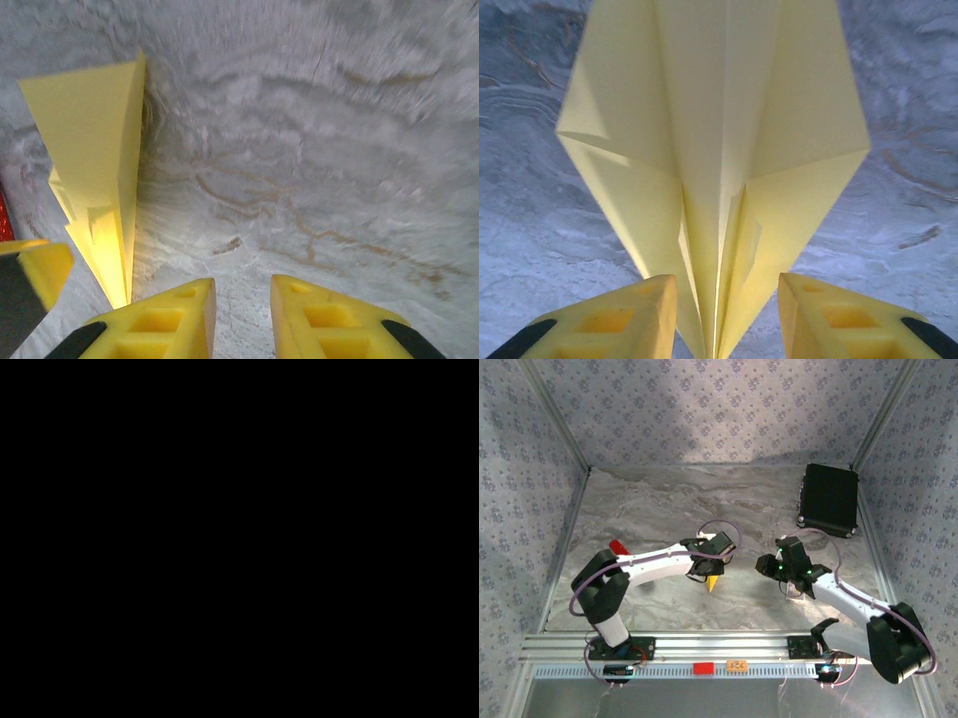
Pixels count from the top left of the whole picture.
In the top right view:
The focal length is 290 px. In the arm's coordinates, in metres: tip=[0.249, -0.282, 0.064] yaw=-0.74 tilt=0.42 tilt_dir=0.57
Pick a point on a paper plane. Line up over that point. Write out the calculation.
Paper plane: pixel (718, 134)
Where the gripper would land: (721, 272)
Error right in the picture ~ -0.001 m
Error up in the picture ~ 0.050 m
Picture right, in the arm's axes = (cos(yaw), sin(yaw)) = (cos(-0.74), sin(-0.74)) = (0.738, -0.674)
Picture up, in the arm's axes = (-sin(yaw), cos(yaw)) = (0.674, 0.738)
Move = error right * picture right + error up * picture up = -0.001 * (0.738, -0.674) + 0.050 * (0.674, 0.738) = (0.033, 0.038) m
Goal = tip + move = (0.249, -0.282) + (0.033, 0.038) = (0.282, -0.244) m
Length of the move = sqrt(0.033**2 + 0.038**2) = 0.050 m
Already lined up (within 0.02 m)? 0.050 >= 0.02, so no
